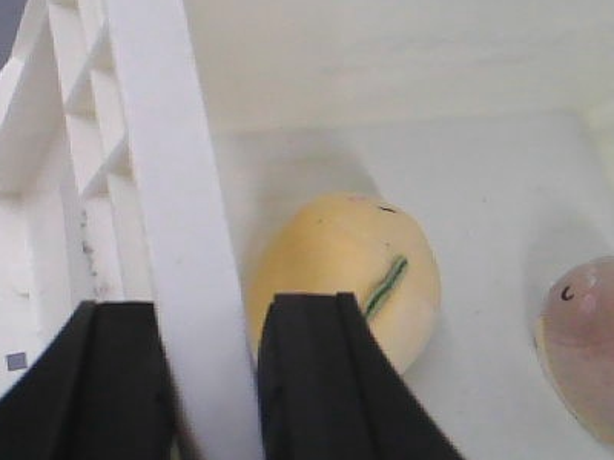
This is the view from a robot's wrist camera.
Operator: Check whether the distance from the camera to the wall at (x=211, y=437) is below 5 cm. Yes or no?
Robot: no
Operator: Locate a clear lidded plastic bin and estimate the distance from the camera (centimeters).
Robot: not visible
Operator: So how far away from us is the point at (x=554, y=266) in this picture? Measure in centimeters.
Robot: 45.2 cm
